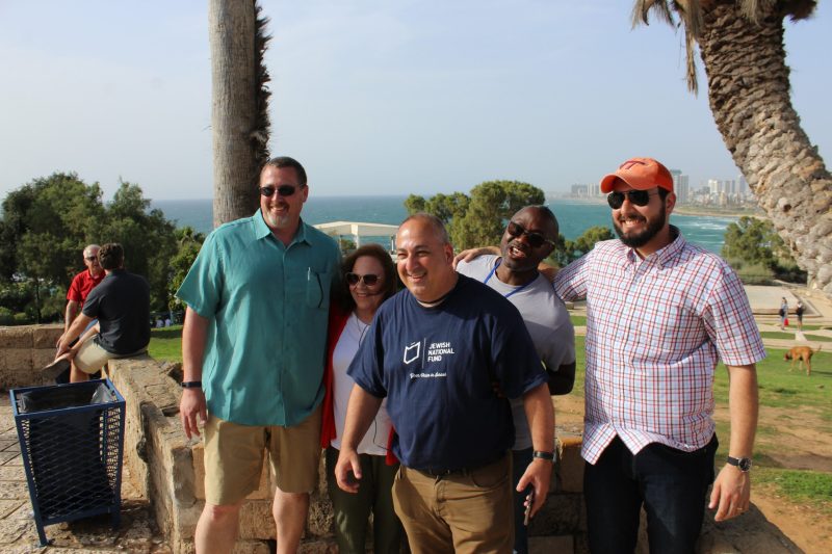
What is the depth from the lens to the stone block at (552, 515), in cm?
368.8
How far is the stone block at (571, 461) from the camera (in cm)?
362.7
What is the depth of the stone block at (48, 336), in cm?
846.9
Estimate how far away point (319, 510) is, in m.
3.725
